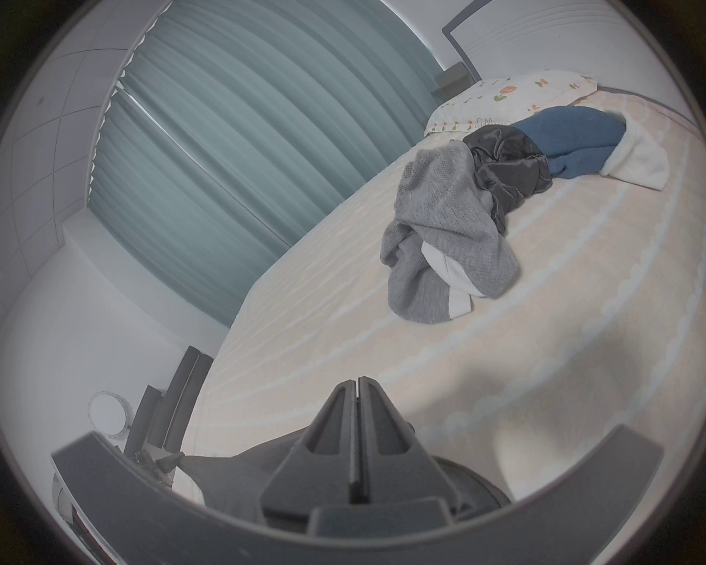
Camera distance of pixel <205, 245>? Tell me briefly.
The distance between the lens and pixel <205, 245> is 154.4 centimetres.
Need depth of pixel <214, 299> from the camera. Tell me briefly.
Measured from the camera, pixel <214, 299> is 202.9 centimetres away.
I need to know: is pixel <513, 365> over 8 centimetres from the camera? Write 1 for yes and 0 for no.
1
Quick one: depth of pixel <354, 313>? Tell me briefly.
Pixel <354, 313> is at a depth of 32.7 centimetres.
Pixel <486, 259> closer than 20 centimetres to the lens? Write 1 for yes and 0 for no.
1
